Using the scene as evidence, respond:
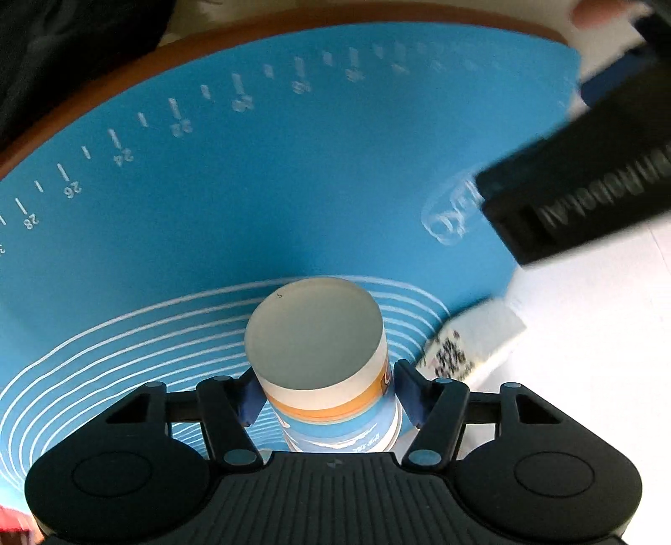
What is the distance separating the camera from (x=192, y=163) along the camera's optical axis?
0.07 m

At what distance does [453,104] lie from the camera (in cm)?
9.7

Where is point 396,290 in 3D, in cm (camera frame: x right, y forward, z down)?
(3.4, 16.7, -0.2)

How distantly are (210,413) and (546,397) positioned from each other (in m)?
0.42

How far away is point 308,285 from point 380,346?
0.130 feet

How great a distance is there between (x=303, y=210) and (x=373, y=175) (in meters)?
0.03

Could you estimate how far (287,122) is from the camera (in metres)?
0.08

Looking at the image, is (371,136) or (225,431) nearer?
(225,431)

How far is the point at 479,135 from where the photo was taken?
0.372 ft

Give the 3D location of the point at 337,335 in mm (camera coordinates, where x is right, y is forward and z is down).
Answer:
(1, 98, 13)

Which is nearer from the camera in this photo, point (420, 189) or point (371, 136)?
point (371, 136)

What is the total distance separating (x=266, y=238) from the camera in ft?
0.34

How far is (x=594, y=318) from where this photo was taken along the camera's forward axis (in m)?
0.22

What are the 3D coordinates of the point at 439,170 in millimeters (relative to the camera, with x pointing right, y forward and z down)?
(44, 119, -52)

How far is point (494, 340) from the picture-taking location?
21.3cm

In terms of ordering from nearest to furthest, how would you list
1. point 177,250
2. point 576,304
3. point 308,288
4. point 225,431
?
1. point 225,431
2. point 177,250
3. point 308,288
4. point 576,304

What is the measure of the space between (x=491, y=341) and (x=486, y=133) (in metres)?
0.16

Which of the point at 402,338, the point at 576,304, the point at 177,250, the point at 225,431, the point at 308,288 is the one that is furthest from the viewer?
the point at 576,304

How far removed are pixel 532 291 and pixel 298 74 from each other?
32.6 cm

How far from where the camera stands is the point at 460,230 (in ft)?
0.51

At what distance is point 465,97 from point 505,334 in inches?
6.95

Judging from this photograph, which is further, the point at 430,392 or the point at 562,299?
the point at 562,299

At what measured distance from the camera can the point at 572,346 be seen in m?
0.26
